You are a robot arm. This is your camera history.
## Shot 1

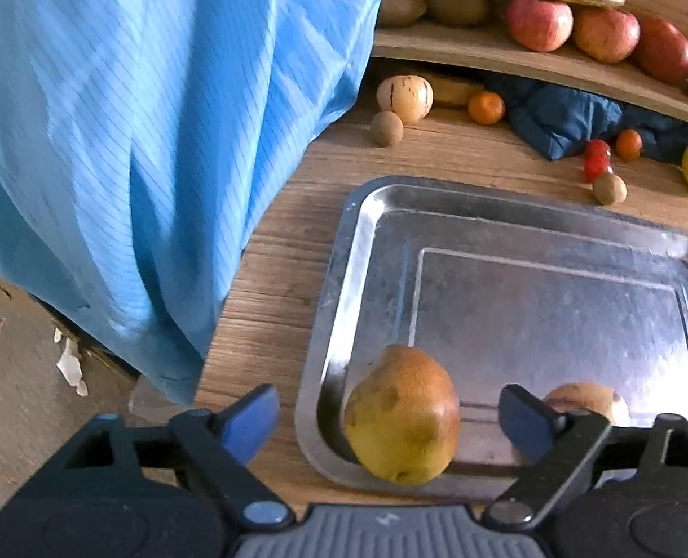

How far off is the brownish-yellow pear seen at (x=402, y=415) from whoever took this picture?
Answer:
152 mm
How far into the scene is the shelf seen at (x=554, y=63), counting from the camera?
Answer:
294 mm
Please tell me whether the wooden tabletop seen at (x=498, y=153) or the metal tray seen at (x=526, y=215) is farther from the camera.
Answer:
the wooden tabletop
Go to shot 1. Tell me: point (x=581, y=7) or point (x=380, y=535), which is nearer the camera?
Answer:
point (x=380, y=535)
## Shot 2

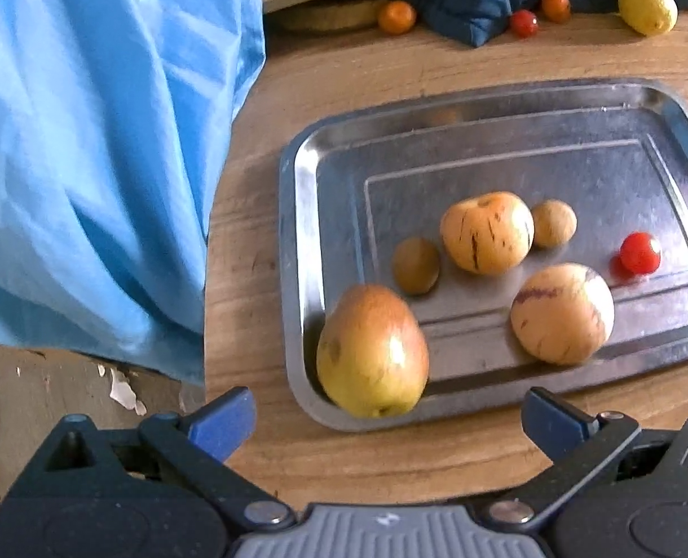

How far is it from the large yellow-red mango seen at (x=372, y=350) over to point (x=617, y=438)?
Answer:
110 mm
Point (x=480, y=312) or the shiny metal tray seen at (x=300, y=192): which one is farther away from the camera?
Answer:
the shiny metal tray seen at (x=300, y=192)
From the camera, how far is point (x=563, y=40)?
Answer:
275 mm
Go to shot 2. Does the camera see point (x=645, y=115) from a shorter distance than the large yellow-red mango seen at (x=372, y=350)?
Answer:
no
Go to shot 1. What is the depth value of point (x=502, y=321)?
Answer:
237 mm
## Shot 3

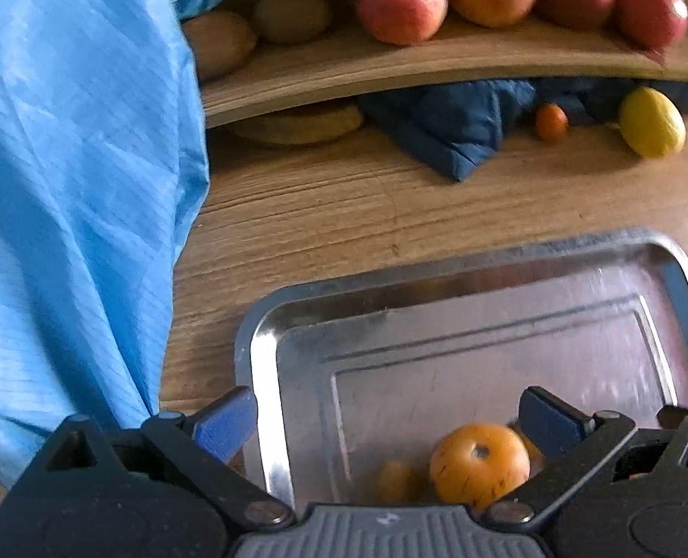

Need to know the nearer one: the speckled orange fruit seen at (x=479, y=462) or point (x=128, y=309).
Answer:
the speckled orange fruit seen at (x=479, y=462)
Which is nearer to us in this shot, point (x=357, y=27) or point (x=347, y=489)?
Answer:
point (x=347, y=489)
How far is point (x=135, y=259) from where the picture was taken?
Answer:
220 mm
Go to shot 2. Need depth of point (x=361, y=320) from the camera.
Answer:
179 mm
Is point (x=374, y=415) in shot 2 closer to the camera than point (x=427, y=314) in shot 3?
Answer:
yes
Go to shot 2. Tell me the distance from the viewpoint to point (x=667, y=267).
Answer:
194 mm
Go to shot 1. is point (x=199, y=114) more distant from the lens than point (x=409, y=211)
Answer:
no
